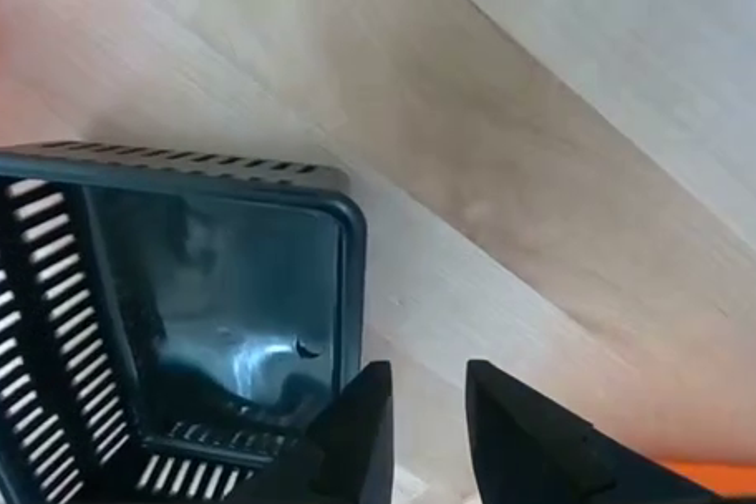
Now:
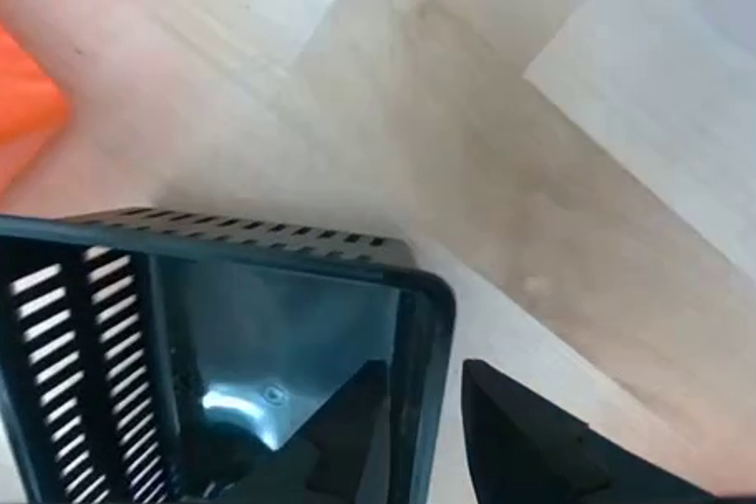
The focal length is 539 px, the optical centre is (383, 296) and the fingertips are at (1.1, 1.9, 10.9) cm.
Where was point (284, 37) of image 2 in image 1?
out of view
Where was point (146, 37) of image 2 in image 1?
out of view
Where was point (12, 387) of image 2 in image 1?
out of view
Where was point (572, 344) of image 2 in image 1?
[518, 273]
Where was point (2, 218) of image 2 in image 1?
out of view
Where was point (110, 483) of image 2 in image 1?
[64, 423]
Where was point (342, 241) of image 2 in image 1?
[269, 168]
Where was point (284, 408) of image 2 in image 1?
[236, 346]
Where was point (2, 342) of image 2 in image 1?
out of view
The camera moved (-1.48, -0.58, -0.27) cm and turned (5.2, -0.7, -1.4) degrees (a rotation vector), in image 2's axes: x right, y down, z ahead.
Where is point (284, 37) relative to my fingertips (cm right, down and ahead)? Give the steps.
In image 1: out of view, so can't triangulate
Estimated depth ≈ 14.0 cm
Right of the camera = (x - centre x) · depth / focal length = (284 - 383) · 14.0 / 539 = -2.6 cm
Down from the camera = (y - centre y) · depth / focal length = (37 - 296) · 14.0 / 539 = -6.7 cm
Offset = (right, down, depth) - fingertips = (-2.6, -6.7, 14.0) - (1.1, 1.9, 10.9) = (-3.7, -8.6, 3.1) cm
Would the fingertips close on that exact spot? no
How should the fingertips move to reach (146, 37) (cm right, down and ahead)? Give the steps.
In image 1: out of view, so can't triangulate
Estimated depth ≈ 14.6 cm
Right of the camera = (x - centre x) · depth / focal length = (146 - 383) · 14.6 / 539 = -6.4 cm
Down from the camera = (y - centre y) · depth / focal length = (37 - 296) · 14.6 / 539 = -7.0 cm
Offset = (right, down, depth) - fingertips = (-6.4, -7.0, 14.6) - (1.1, 1.9, 10.9) = (-7.5, -8.9, 3.7) cm
Would the fingertips close on that exact spot? no
